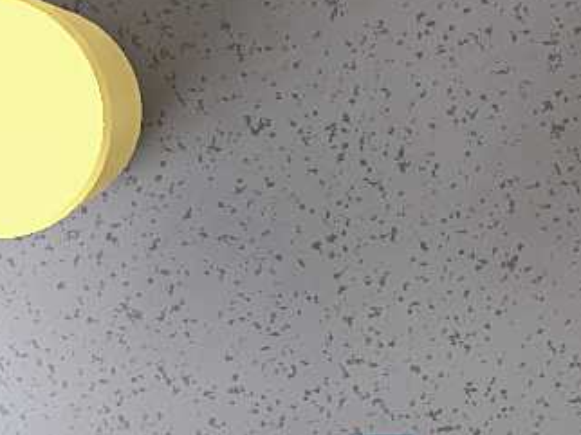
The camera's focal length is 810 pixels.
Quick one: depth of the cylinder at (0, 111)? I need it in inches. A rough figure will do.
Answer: I'd estimate 4 inches.
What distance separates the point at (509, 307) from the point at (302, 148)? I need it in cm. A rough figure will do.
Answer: Approximately 5 centimeters.
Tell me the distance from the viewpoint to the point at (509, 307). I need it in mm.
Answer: Approximately 145 millimeters.
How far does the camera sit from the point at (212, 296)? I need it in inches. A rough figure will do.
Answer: It's about 6 inches away.
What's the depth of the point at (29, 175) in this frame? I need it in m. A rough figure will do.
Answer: Approximately 0.11 meters.
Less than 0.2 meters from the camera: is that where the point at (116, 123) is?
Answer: Yes.
